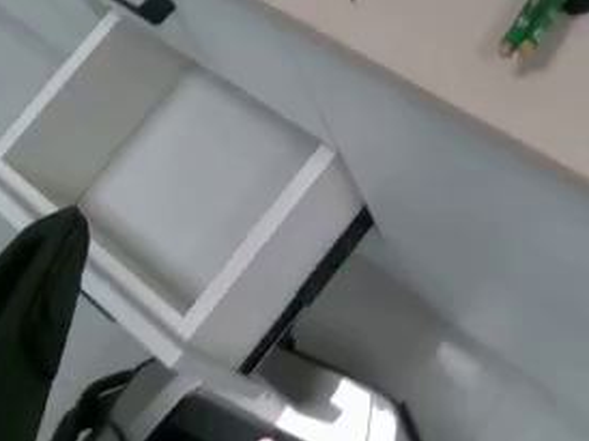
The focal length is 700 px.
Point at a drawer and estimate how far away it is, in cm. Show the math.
Location: (218, 201)
Endpoints: (50, 80), (293, 296)
Span in the image = √((293 − 50)² + (296 − 80)²) = 325 px
True span ≈ 34.9 cm
Distance = focal length × true span ÷ span in the image = 700 × 34.9 ÷ 325 = 75.2 cm
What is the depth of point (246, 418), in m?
0.869
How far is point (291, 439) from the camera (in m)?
0.845
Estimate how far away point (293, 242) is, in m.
0.675
